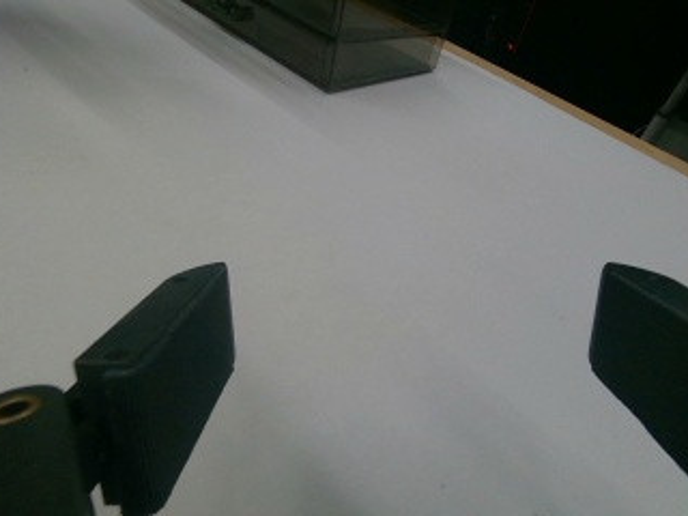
**Can you tell me which is farther away, point (671, 112) or point (467, 203)?**
That would be point (671, 112).

**whats closer to the camera point (598, 26) or point (170, 166)**
Point (170, 166) is in front.

**For this photo, is point (618, 437) or point (551, 151) closer to the camera?**
Point (618, 437) is closer to the camera.

**Checking: how far is point (37, 254) from my camera right now?**
0.177 m from the camera.

